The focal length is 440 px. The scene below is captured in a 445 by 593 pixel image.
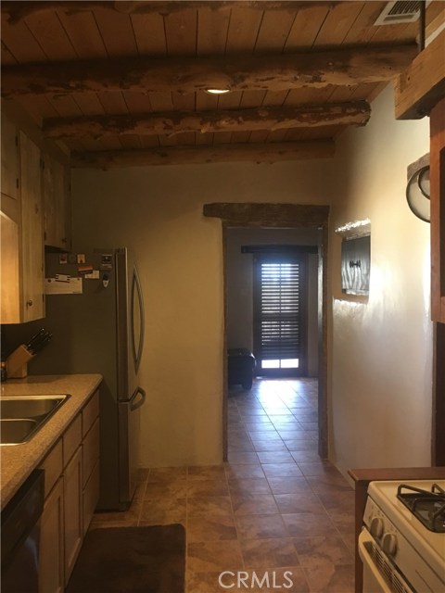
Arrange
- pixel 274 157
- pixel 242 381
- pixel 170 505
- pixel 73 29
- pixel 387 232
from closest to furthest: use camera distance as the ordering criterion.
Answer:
pixel 73 29
pixel 387 232
pixel 170 505
pixel 274 157
pixel 242 381

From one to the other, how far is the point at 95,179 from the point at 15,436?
2203mm

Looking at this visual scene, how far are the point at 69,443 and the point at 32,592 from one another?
711 millimetres

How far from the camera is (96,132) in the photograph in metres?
2.94

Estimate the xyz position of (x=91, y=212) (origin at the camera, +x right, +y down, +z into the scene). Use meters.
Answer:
(-1.09, -0.70, 3.61)

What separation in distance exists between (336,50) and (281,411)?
3.91 meters

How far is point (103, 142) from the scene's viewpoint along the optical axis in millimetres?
3379

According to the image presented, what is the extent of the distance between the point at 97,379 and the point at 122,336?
32 centimetres

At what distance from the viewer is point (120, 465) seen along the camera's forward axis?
9.68ft

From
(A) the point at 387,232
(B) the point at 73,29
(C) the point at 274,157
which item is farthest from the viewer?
(C) the point at 274,157

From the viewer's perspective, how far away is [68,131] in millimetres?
2910

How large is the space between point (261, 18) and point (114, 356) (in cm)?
212

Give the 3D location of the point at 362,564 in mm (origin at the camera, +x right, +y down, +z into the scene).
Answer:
(503, 961, 1560)

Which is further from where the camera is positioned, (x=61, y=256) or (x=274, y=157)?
(x=274, y=157)

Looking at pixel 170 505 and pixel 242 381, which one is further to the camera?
pixel 242 381

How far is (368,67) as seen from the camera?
2133 millimetres

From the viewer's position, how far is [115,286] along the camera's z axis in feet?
9.55

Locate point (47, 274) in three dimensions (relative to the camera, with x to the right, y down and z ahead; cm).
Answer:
(-116, -14, 289)

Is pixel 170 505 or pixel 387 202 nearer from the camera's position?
pixel 387 202

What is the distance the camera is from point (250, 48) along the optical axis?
2.11 meters

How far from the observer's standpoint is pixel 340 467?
11.3 feet

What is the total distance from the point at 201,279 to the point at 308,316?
3.72 metres

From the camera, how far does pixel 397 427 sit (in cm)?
243
